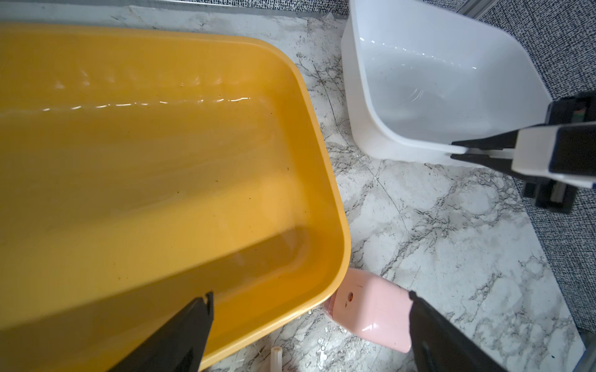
Input: Who is nearer to the camera, the surface at x=288, y=312 or the surface at x=81, y=132? Answer in a sentence.
Output: The surface at x=288, y=312 is in front.
Input: Please tell me the depth of the surface at x=162, y=77 as seen from the camera. Tell me briefly.
Output: 8.3 inches or so.
Input: How far does the surface at x=377, y=268 lie from the point of view of this shot? Answer in a sentence.
Output: The surface at x=377, y=268 sits about 11.1 inches away.
Input: What depth does the camera see the surface at x=478, y=204 at? Tell me briefly.
Output: Close to 14.9 inches.
Input: the surface at x=151, y=230 vs the surface at x=361, y=172, which is further away
Tell me briefly.
Output: The surface at x=361, y=172.
Input: Determine the distance from the surface at x=478, y=204 to the surface at x=288, y=312. Tell me briefly.
Output: About 15.7 inches apart.
Input: Report the point-to-point distance between the surface at x=151, y=230 and the surface at x=162, y=77. Answer in a sentence.
Output: They're about 5.7 inches apart.
